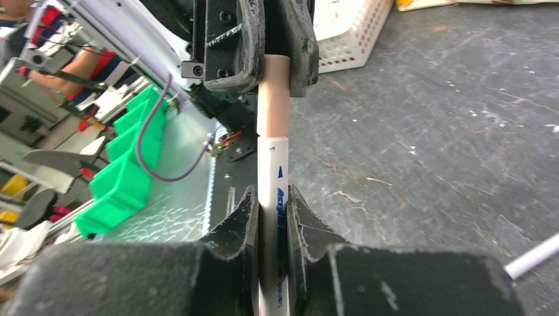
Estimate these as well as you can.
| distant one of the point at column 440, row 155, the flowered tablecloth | no flowered tablecloth in view |
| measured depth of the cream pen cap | 4.2 in |
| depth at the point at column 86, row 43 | 30.2 in |
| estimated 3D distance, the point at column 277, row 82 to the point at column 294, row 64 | 0.4 in |
